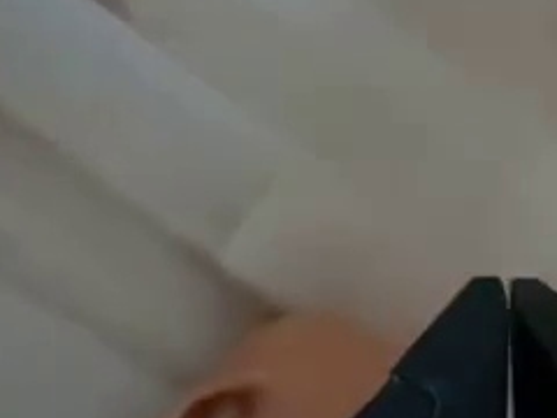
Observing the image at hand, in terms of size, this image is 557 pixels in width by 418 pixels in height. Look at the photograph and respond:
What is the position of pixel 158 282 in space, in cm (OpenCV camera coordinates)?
(-3.6, 2.3, 25.4)

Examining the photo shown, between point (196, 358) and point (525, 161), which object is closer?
point (525, 161)

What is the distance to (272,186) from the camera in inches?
9.36

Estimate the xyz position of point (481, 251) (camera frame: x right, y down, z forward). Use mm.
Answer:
(64, 14, 231)

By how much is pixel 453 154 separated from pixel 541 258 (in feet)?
0.145

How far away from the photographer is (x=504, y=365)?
0.240 ft

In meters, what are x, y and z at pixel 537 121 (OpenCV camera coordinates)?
(0.078, -0.026, 0.216)

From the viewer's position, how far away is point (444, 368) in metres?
0.072

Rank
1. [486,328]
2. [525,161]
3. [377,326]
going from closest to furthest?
1. [486,328]
2. [525,161]
3. [377,326]

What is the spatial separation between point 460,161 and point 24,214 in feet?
0.450

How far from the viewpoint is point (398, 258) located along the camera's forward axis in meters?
0.237

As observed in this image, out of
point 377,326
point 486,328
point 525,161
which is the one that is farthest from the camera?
point 377,326

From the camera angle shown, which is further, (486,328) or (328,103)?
(328,103)

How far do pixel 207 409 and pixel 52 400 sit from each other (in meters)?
0.071

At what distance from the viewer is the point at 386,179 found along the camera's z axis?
0.230 meters

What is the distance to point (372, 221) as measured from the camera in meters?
0.235

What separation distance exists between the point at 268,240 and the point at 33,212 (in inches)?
2.89

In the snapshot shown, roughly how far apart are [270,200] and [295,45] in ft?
0.160

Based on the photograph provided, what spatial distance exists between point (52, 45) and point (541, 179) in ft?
0.497

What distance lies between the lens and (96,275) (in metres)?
0.257

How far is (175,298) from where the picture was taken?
0.255 m

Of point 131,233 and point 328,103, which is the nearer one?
point 328,103

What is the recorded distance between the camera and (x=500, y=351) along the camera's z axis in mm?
75
